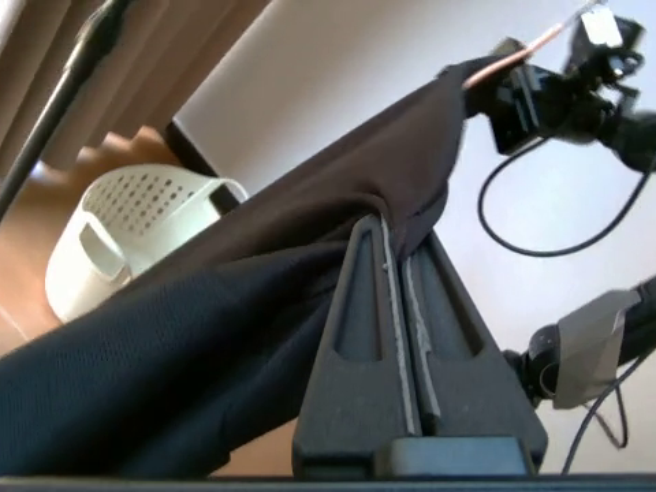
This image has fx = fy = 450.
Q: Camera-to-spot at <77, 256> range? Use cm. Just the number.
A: 97
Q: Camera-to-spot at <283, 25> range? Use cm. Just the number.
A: 146
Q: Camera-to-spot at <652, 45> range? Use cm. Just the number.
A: 105
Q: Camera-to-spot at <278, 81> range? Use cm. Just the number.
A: 153
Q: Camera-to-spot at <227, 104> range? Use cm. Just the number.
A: 162
